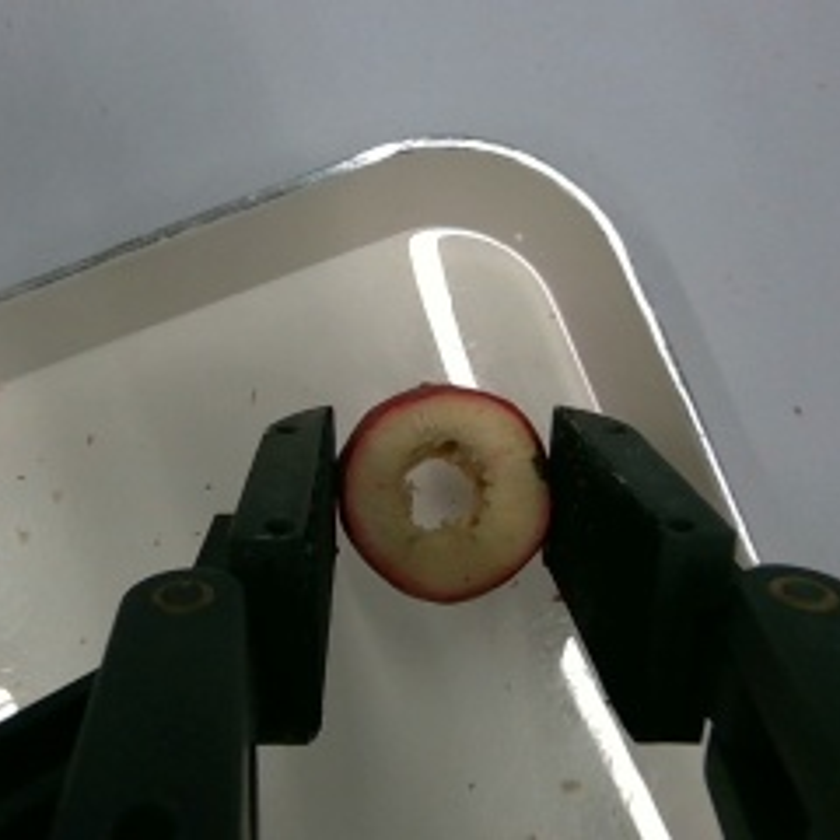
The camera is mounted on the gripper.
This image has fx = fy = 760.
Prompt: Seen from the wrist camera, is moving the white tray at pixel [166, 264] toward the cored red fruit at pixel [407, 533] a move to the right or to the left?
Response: Right.

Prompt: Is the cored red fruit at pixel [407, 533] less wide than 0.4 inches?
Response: No.

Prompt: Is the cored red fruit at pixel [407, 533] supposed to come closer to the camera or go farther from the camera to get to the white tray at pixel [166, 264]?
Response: Farther.

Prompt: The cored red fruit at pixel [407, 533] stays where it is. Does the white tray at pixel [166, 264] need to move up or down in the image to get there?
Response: Down.

